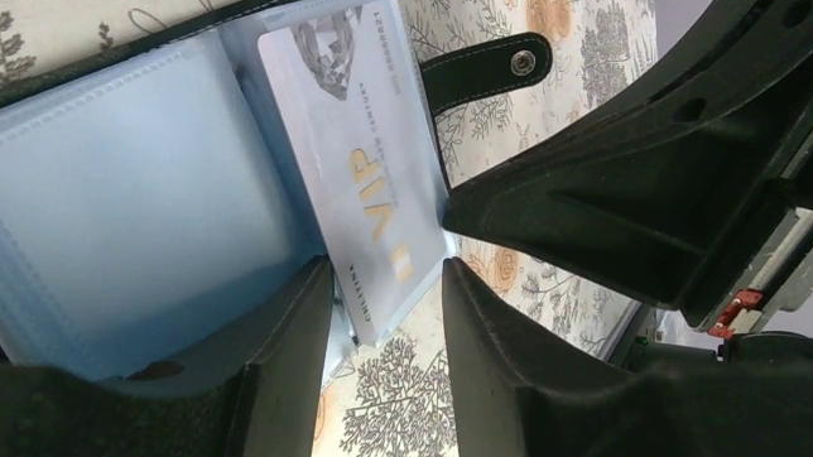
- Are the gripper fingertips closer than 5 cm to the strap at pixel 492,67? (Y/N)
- N
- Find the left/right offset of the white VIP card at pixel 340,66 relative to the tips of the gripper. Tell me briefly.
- It comes to 1.3 cm left.
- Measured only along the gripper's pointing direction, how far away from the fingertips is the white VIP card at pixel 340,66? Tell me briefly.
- 3.8 cm more.
